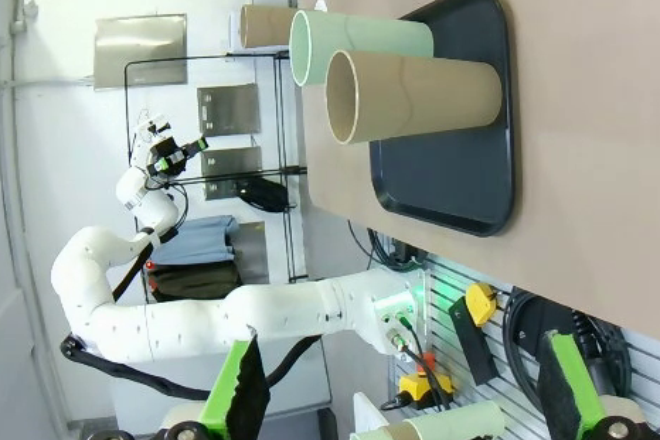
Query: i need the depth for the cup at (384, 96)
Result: 17 in.
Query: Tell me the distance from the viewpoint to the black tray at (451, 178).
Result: 24 in.
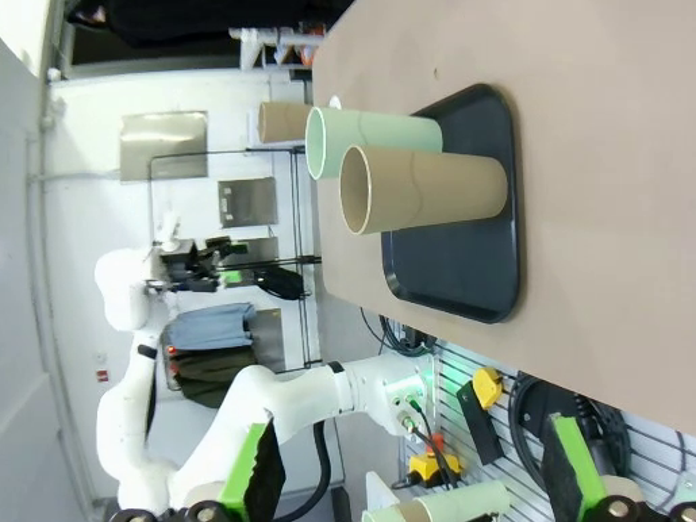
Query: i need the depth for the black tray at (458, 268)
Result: 24 in.
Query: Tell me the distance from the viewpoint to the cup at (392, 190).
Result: 17 in.
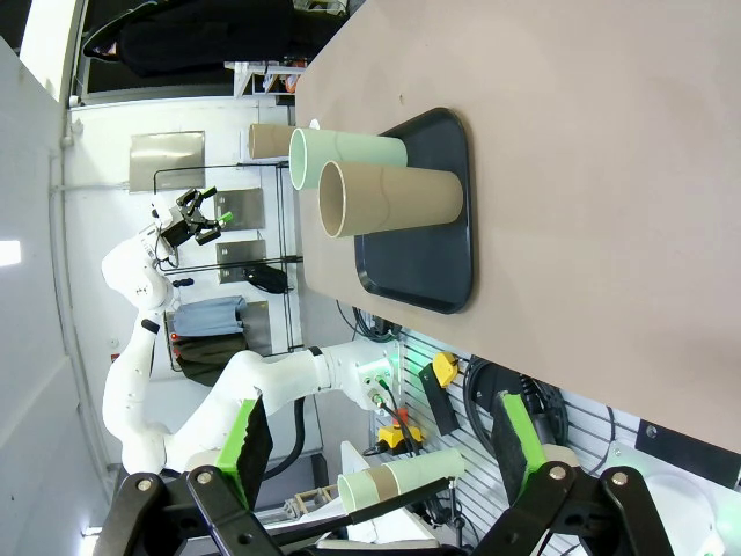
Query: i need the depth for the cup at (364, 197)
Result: 17 in.
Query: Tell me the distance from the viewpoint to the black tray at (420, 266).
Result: 24 in.
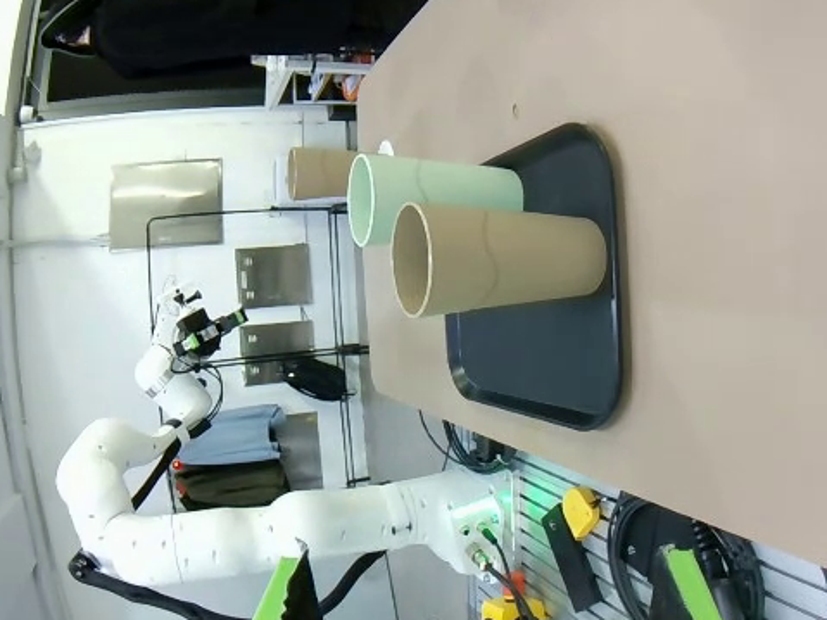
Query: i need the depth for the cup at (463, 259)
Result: 17 in.
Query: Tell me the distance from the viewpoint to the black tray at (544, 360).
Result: 24 in.
